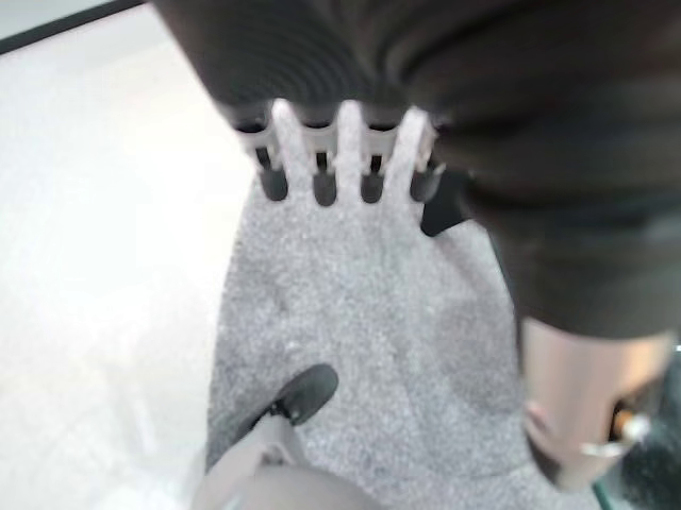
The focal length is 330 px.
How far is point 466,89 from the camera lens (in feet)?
0.232

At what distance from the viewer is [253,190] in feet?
2.374

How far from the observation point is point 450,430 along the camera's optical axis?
1.969 feet

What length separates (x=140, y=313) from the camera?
2.031 ft

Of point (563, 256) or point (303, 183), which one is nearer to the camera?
point (563, 256)

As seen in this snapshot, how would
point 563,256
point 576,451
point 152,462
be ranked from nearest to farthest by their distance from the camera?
point 563,256 → point 576,451 → point 152,462

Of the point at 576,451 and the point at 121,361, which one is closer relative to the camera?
the point at 576,451

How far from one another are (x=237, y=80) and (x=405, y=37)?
3.4 centimetres

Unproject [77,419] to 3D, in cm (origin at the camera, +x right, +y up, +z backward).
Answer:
(-44.8, -23.9, -55.7)

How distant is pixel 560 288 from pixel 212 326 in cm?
62.5

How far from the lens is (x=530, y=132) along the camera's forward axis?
0.068 m

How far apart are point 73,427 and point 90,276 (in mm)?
264

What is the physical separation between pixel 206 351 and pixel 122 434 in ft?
0.590

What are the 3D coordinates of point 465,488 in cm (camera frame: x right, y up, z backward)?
(20.5, -36.5, -57.4)

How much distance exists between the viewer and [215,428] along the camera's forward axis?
0.572 meters

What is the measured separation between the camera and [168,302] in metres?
0.631

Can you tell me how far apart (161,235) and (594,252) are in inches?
28.98

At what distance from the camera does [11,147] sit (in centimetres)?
69.8

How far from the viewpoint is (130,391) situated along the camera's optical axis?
1.897ft

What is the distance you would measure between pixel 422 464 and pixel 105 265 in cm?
69.0

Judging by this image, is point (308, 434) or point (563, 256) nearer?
point (563, 256)

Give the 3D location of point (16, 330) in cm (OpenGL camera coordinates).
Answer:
(-58.3, -9.7, -58.8)

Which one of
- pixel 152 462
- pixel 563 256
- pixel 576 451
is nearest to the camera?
pixel 563 256
